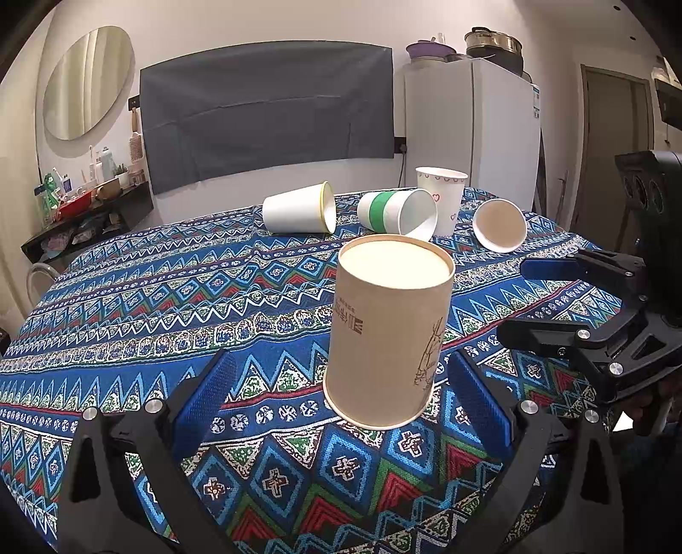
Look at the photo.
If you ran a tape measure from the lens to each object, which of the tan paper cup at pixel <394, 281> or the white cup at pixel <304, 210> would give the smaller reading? the tan paper cup
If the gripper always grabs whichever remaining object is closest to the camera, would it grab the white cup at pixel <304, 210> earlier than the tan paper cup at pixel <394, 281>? no
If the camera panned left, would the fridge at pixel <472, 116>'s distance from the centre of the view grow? yes
